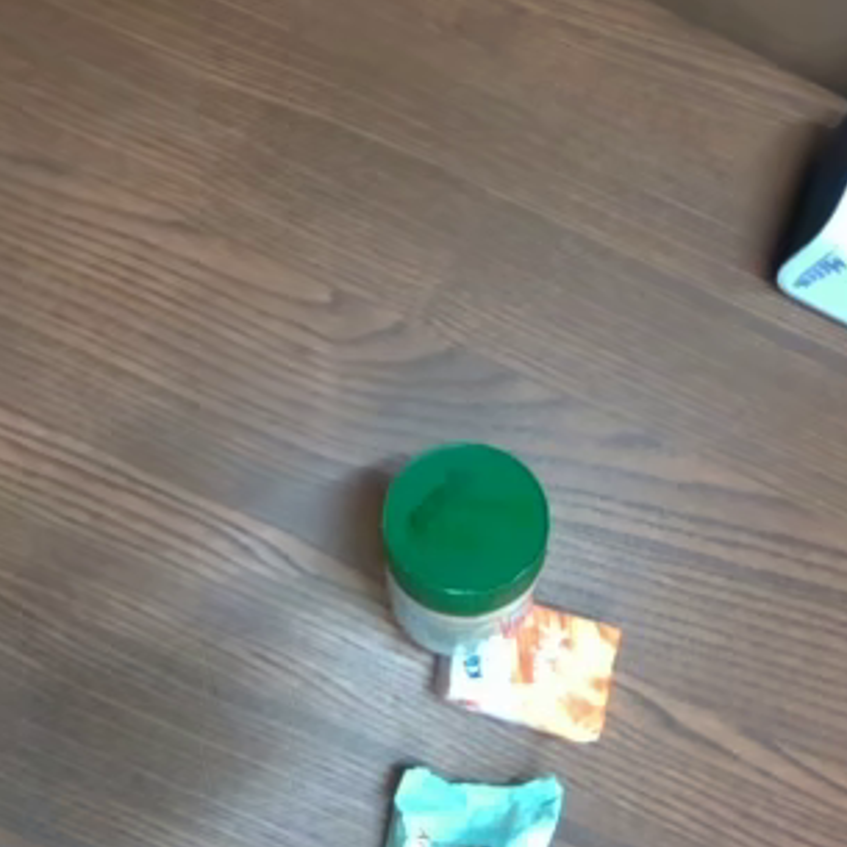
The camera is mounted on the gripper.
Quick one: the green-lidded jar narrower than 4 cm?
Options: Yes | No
No
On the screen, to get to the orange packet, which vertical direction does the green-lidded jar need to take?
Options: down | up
down
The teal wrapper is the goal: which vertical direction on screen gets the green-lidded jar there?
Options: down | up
down
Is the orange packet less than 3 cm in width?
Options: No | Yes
No
